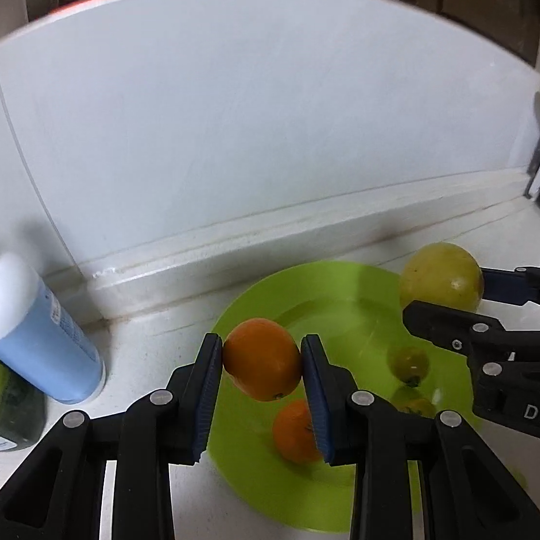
Q: Hey, how wide's the orange at column 260, row 354?
a. 7.9 centimeters b. 2.7 centimeters c. 1.6 centimeters d. 4.6 centimeters
A: b.
Q: The large green fruit at column 440, row 275 is how far from the camera?
a. 12.9 centimeters b. 22.5 centimeters
A: a.
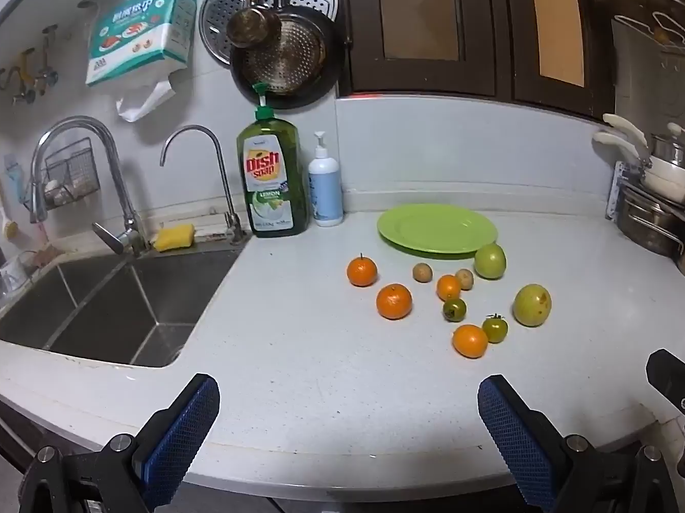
Q: The green dish soap bottle at column 268, row 142 is how far from the camera?
a. 85.7 centimeters b. 48.3 centimeters
A: b.
